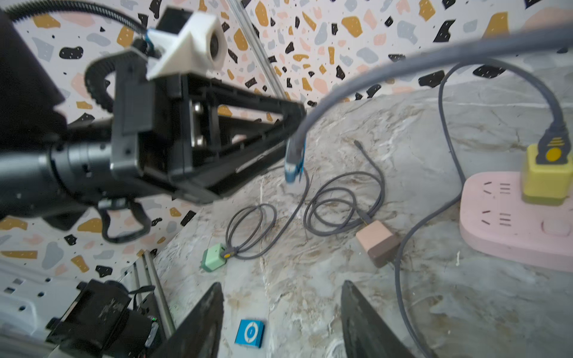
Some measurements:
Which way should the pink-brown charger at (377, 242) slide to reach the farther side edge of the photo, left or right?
left

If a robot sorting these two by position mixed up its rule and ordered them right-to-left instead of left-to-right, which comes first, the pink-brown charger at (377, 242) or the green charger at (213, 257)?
the pink-brown charger

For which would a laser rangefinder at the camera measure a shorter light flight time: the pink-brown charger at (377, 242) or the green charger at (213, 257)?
the pink-brown charger

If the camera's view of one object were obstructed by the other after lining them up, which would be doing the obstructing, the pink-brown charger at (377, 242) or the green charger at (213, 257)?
the pink-brown charger

